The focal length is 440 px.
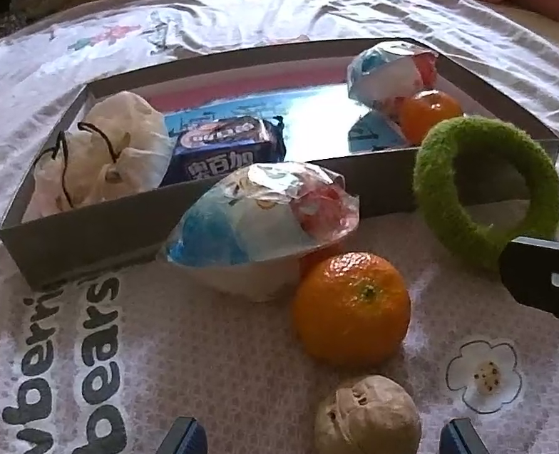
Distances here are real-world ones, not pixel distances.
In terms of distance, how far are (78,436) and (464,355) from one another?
5.67 inches

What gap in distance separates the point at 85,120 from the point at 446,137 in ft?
0.607

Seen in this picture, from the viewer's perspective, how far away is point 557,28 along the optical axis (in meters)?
0.626

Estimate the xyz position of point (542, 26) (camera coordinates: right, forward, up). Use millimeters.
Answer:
(439, 618, 379)

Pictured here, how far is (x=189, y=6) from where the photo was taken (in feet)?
2.134

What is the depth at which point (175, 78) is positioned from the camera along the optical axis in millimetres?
371

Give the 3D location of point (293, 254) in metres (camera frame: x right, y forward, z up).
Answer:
(0.005, 0.148, -0.009)

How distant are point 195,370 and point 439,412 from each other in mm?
87

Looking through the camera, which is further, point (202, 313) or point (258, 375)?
point (202, 313)

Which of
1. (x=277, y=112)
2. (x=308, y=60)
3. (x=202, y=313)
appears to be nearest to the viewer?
(x=202, y=313)

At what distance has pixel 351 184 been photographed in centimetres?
20.2

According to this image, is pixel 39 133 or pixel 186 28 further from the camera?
pixel 186 28

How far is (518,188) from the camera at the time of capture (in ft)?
0.716

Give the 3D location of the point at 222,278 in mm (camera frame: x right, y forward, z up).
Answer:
(-20, 154, -18)

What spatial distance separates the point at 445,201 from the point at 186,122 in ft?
0.706

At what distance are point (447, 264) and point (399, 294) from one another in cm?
5.0

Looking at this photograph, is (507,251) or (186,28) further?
(186,28)

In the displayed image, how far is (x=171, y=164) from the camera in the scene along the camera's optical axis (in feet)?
0.704

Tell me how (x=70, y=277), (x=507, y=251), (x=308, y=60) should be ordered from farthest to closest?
(x=308, y=60), (x=70, y=277), (x=507, y=251)

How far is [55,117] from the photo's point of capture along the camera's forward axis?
1.195 ft

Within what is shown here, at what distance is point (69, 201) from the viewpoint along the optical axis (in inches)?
7.85

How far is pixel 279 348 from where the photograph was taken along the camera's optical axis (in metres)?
0.154

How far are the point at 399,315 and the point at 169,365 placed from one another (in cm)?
8.5
